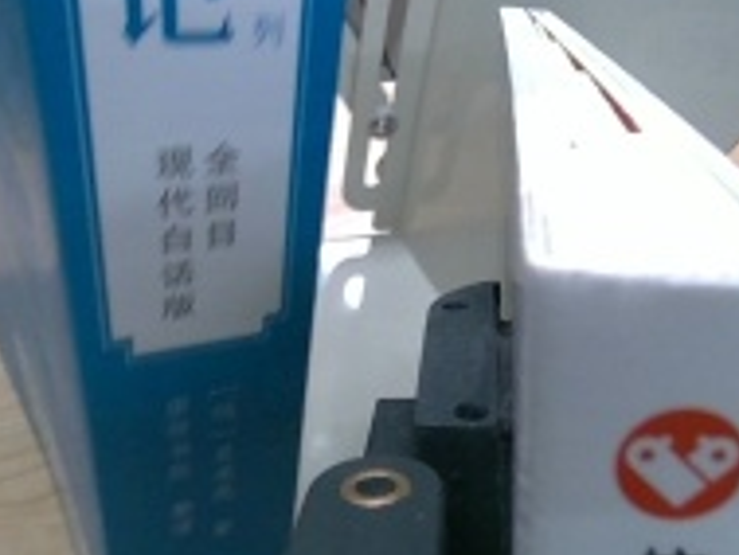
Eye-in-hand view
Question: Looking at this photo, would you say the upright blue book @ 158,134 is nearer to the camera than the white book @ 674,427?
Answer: no

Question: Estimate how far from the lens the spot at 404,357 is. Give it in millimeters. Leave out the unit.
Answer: 276

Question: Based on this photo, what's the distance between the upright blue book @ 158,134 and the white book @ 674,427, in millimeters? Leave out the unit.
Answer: 56

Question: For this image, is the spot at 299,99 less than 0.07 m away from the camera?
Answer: no

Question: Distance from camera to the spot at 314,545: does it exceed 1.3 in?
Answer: yes

